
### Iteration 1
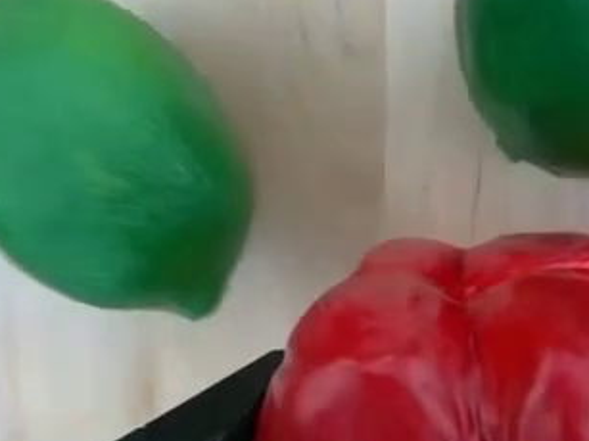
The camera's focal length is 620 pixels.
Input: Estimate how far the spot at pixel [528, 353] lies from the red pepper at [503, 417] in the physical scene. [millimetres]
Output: 8 mm.

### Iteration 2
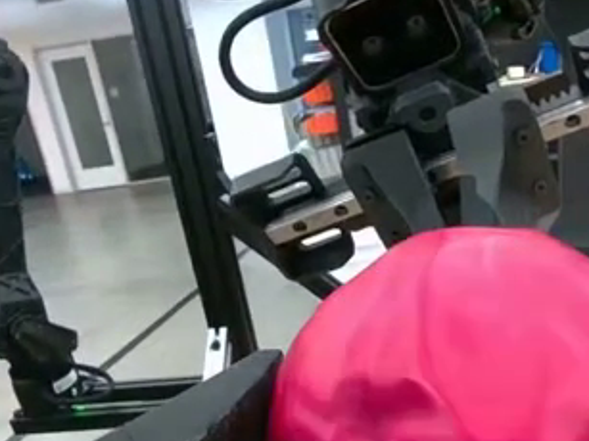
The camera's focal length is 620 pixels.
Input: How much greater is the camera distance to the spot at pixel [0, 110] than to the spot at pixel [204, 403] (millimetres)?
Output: 613 mm.

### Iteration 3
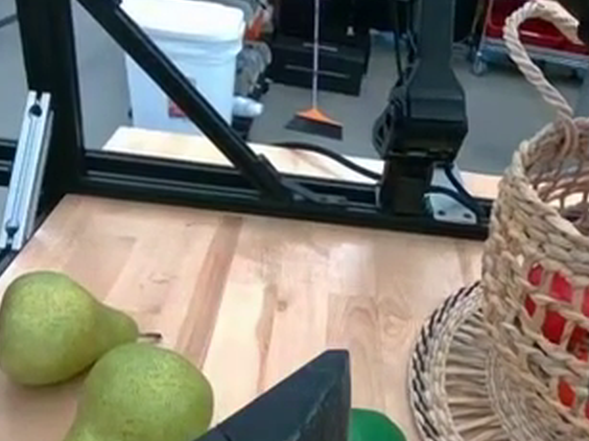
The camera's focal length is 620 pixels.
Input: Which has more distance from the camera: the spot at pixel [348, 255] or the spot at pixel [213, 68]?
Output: The spot at pixel [213, 68].

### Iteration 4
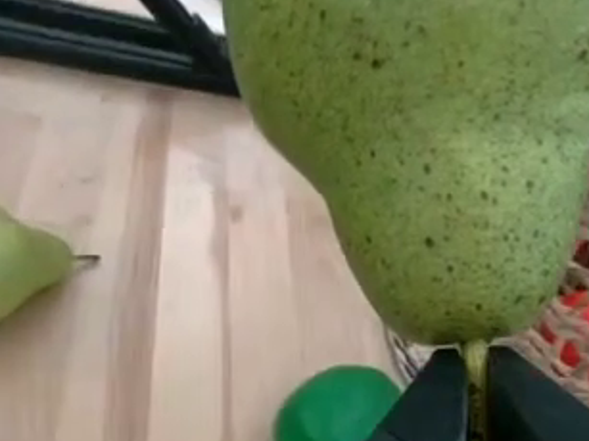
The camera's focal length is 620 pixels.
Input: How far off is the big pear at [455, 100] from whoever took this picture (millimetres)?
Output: 92 mm.
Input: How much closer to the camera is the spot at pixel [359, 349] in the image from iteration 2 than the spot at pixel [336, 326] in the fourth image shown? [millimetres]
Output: 361 mm.
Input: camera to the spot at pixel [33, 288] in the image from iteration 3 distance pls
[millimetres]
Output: 444 mm.
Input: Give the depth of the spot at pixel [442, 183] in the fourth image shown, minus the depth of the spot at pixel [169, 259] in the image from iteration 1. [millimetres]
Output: -27 mm.
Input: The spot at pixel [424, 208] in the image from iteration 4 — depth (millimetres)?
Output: 97 mm.
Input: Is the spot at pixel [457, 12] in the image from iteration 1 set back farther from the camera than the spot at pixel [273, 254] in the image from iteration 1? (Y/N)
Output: N.
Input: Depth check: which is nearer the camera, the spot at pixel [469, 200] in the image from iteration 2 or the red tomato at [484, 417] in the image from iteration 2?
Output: The red tomato at [484, 417] in the image from iteration 2.
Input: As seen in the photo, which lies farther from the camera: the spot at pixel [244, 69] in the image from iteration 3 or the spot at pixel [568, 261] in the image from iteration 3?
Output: The spot at pixel [244, 69] in the image from iteration 3.
